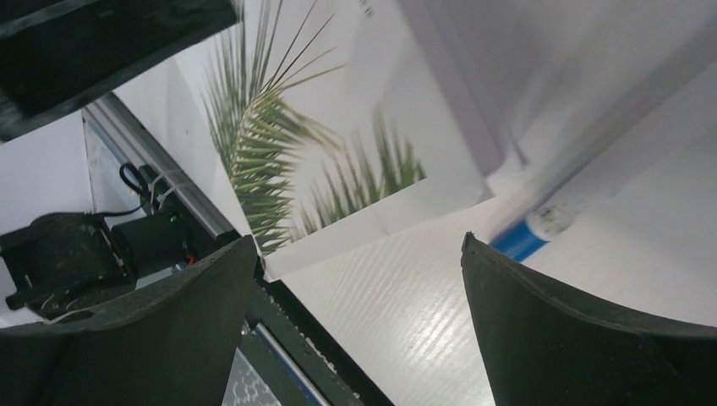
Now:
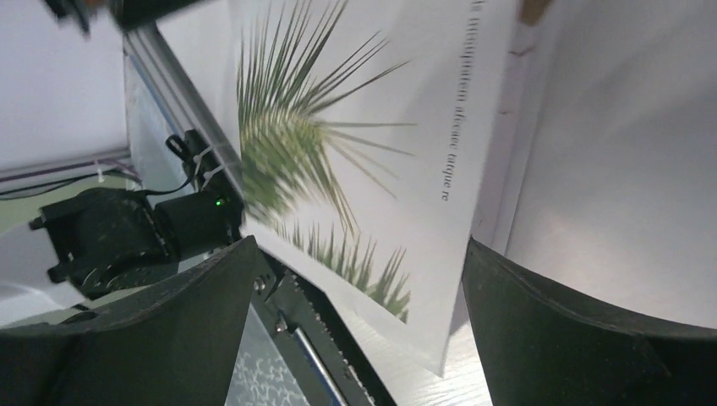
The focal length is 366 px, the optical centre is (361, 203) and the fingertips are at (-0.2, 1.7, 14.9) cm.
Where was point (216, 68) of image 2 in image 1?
[159, 105]
